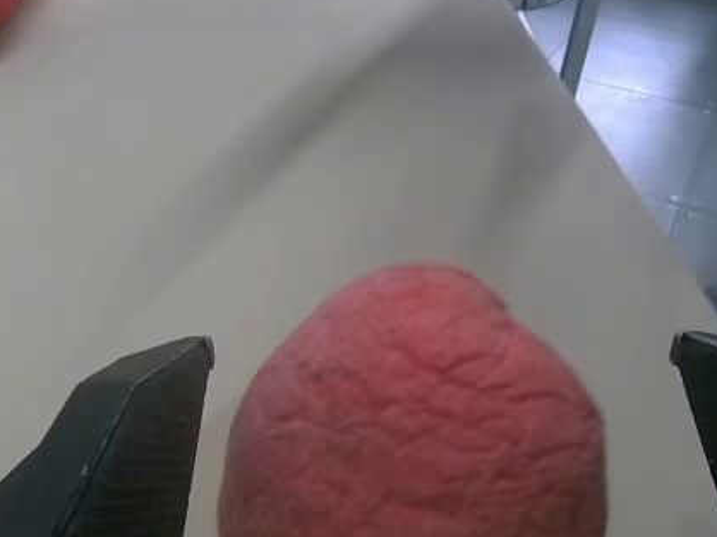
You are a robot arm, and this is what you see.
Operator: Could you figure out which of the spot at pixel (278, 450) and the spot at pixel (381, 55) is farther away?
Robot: The spot at pixel (381, 55).
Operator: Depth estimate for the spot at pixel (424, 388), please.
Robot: 8.2 cm.
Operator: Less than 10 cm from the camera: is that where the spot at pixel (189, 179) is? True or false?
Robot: False.
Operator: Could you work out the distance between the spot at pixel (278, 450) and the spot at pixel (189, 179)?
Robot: 15.5 cm.
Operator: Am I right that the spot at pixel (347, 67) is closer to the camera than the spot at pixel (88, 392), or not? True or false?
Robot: False.
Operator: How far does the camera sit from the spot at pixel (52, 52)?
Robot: 30.2 cm.
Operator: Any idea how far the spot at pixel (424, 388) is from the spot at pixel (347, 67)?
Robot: 23.3 cm.
